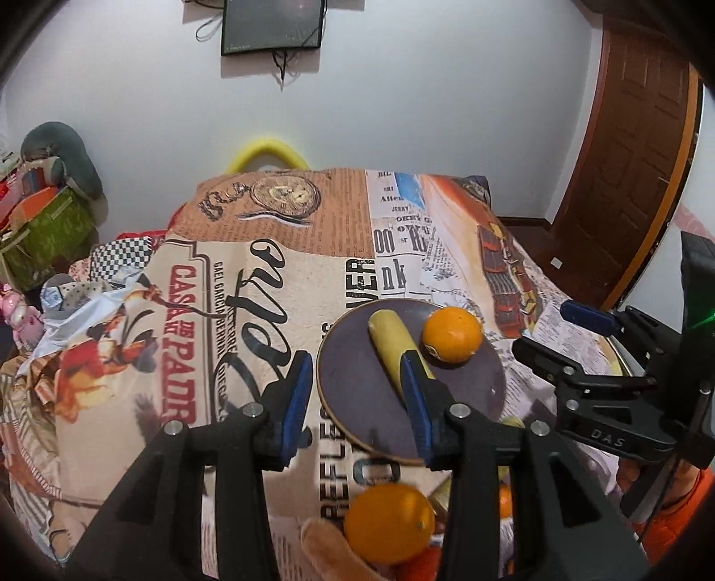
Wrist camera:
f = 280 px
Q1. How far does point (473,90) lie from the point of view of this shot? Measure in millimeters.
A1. about 1051 millimeters

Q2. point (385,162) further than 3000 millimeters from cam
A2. no

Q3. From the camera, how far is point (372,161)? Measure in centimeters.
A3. about 124.1 centimeters

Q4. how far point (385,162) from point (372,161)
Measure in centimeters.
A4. about 6.7 centimeters

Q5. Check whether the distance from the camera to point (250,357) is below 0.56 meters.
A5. yes

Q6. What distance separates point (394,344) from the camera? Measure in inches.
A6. about 10.0 inches

